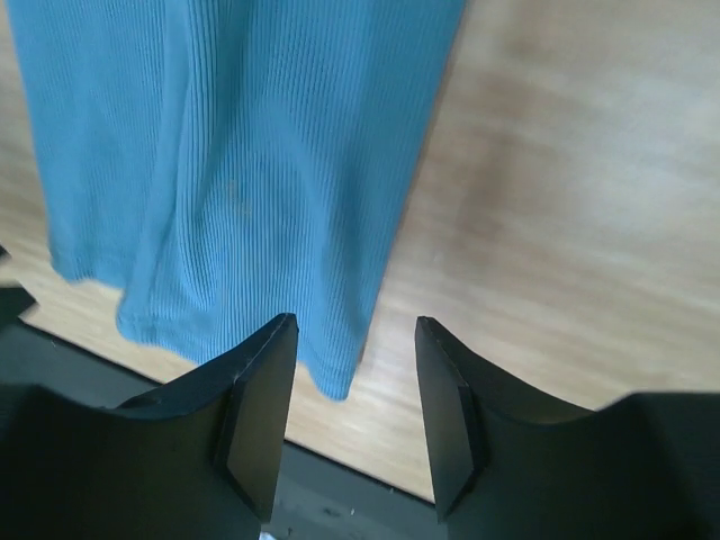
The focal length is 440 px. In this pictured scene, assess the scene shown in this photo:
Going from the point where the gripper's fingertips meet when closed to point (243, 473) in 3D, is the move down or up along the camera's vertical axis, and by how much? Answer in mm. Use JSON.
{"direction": "down", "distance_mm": 20}

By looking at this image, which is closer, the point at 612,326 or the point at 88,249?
the point at 612,326

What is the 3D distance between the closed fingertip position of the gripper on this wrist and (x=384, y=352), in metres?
0.058

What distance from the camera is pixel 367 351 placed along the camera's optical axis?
0.673 ft

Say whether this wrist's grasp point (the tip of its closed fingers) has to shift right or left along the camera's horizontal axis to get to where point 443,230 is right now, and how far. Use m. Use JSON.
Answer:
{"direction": "right", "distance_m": 0.033}

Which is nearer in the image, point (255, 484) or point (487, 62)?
point (255, 484)

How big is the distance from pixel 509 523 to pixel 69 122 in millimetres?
219

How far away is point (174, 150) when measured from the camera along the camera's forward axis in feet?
0.542

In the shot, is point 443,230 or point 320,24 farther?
point 443,230

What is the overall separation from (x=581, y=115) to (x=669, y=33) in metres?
0.027

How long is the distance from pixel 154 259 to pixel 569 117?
17.4cm

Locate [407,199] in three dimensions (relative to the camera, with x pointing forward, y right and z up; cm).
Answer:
(16.1, 1.7, 2.5)

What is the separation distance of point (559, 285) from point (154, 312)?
7.06 inches

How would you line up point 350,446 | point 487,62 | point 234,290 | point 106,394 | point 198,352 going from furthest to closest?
1. point 106,394
2. point 350,446
3. point 198,352
4. point 234,290
5. point 487,62

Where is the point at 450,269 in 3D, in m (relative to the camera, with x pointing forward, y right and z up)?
(0.169, 0.034, 0.000)

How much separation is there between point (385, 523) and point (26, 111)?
290 millimetres

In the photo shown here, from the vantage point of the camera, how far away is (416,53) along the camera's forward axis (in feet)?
0.429

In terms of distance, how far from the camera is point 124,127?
0.597ft

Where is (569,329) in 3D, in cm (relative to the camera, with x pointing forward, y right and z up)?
(16.6, 7.9, -2.2)

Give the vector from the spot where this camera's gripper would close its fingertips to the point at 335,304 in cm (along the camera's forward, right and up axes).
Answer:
(3.0, -0.8, 0.4)

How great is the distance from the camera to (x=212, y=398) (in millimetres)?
73

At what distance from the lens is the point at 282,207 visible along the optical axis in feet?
0.561

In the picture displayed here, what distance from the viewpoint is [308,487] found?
275 mm

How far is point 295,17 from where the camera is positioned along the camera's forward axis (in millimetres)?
134

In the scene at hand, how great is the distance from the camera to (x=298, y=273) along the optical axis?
0.608 feet

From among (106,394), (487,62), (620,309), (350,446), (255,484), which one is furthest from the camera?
(106,394)

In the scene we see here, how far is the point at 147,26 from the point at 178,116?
3.1 cm
